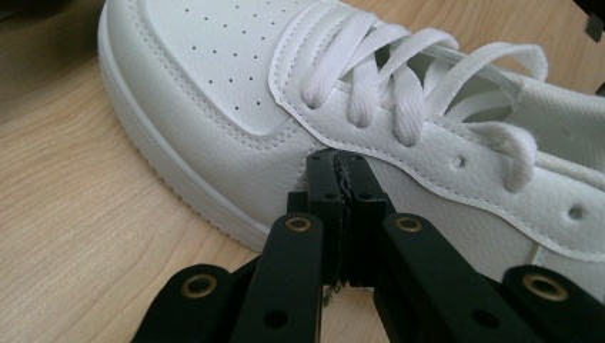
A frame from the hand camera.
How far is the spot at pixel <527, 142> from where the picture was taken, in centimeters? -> approx. 8.8 centimeters
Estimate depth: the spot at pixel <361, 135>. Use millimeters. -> approx. 103 millimeters
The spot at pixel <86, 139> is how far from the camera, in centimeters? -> approx. 13.5 centimeters
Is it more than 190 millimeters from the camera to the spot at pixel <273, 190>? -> nope
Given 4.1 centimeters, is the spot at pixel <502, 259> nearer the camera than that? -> nope
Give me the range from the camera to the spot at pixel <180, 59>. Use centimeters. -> approx. 10.4 centimeters
